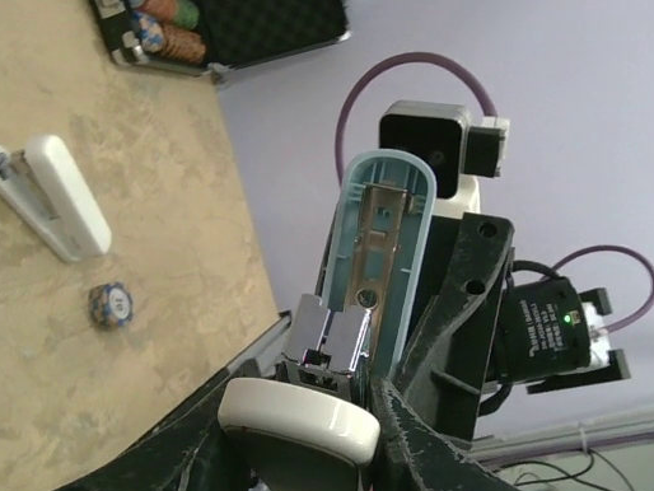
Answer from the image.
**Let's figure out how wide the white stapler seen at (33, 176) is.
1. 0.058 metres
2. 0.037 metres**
1.

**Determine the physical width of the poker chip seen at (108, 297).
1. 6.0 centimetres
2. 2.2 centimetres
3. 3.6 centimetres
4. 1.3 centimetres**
3.

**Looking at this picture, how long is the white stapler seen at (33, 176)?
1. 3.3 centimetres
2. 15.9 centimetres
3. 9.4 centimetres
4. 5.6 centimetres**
3.

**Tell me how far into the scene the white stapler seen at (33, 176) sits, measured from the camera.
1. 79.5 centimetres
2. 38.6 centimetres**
2.

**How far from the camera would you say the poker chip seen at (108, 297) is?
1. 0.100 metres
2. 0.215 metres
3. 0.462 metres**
3.

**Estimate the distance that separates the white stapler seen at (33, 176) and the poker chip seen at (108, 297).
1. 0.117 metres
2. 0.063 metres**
1.

